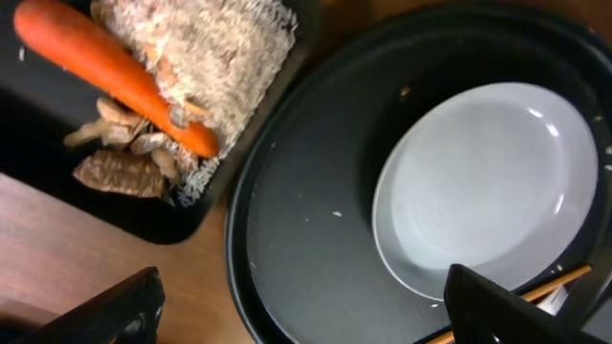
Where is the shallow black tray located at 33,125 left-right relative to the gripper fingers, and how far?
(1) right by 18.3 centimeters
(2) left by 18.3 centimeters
2
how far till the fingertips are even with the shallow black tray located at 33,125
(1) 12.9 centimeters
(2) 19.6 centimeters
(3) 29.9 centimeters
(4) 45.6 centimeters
1
